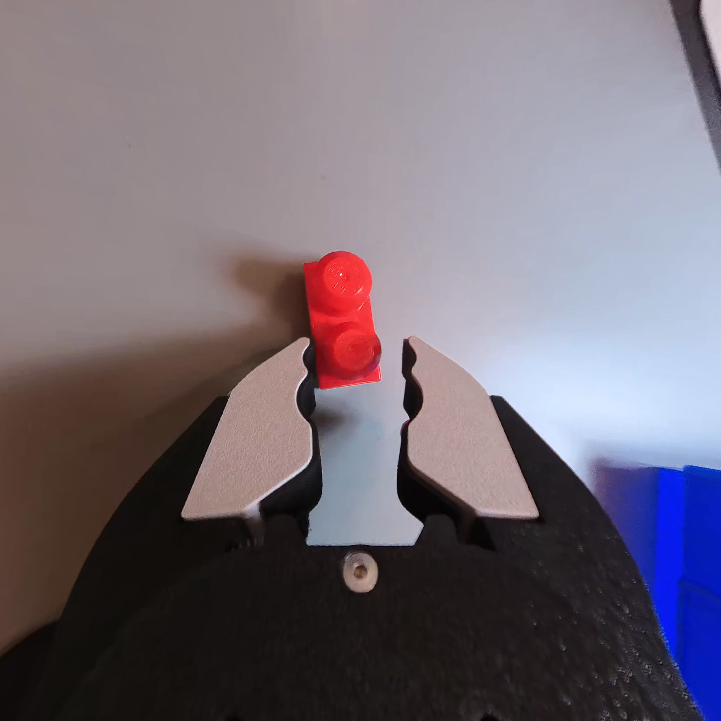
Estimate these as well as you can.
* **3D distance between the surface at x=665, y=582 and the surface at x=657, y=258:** 0.211 m
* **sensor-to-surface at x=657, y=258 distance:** 0.215 m
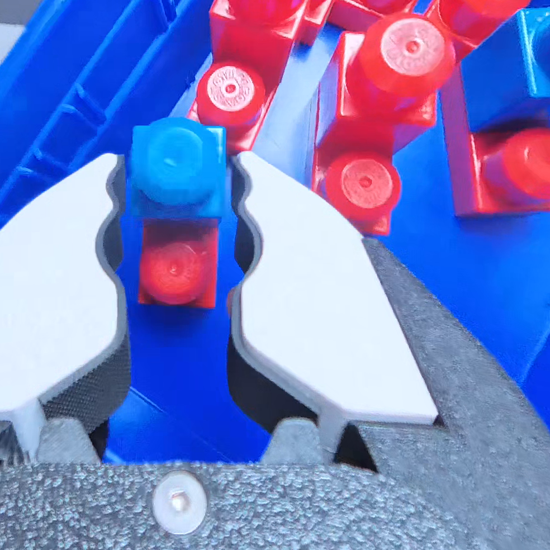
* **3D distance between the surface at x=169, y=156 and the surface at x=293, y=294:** 0.062 m
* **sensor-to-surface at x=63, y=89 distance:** 0.116 m
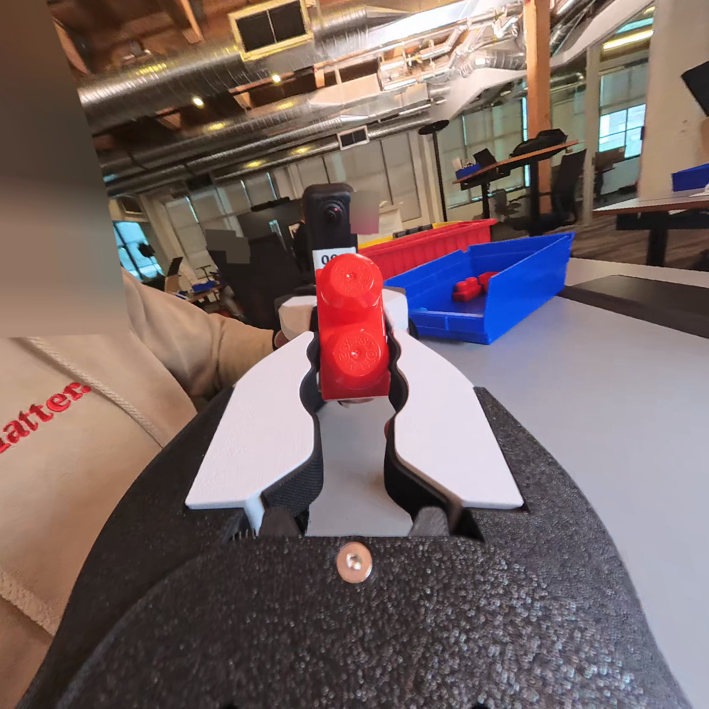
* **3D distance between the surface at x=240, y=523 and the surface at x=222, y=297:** 4.596 m
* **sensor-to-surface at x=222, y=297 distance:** 4.189 m
